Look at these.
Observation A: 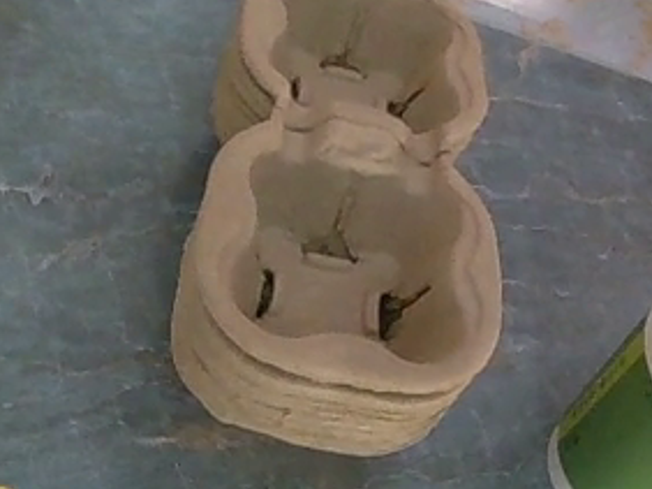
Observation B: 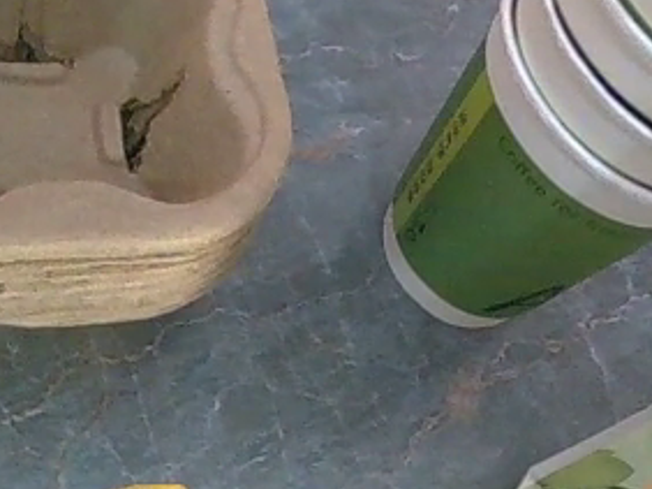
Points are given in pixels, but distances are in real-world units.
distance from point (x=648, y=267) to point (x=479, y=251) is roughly 4.9 in
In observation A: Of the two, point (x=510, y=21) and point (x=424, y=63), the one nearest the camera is point (x=424, y=63).
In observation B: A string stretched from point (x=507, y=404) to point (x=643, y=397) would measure 2.4 in.
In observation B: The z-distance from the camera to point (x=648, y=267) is 14.1 in.
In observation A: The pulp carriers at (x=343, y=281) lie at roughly 14.0 in from the camera.
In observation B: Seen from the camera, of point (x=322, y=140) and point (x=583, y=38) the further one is point (x=322, y=140).
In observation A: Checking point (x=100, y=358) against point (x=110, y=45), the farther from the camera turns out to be point (x=110, y=45).
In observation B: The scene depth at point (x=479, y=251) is 10.6 in.
